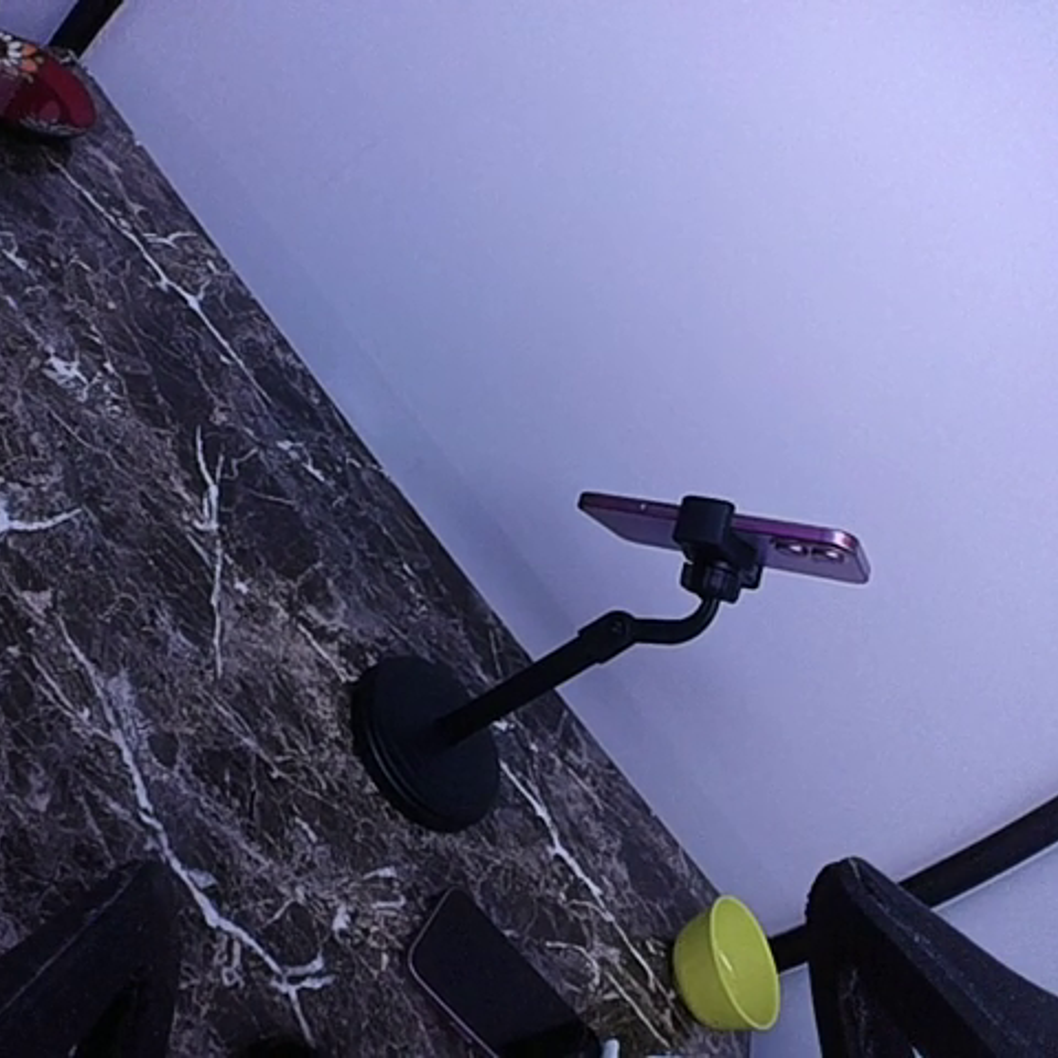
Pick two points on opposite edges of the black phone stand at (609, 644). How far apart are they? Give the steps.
Actual size ≈ 23.1 cm
Edge pixels: (371, 773), (761, 563)
Size in the image = √((761 - 371)² + (773 - 563)²) = 443 px
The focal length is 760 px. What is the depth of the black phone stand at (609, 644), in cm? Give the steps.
Distance = focal length · actual size / size in the image = 760 · 23.1 / 443 = 39.6 cm
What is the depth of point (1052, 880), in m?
0.51
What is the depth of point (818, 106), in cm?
46.5
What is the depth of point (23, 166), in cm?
42.3
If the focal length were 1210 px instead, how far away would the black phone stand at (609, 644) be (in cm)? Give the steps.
Distance = focal length · actual size / size in the image = 1210 · 23.1 / 443 = 63.1 cm
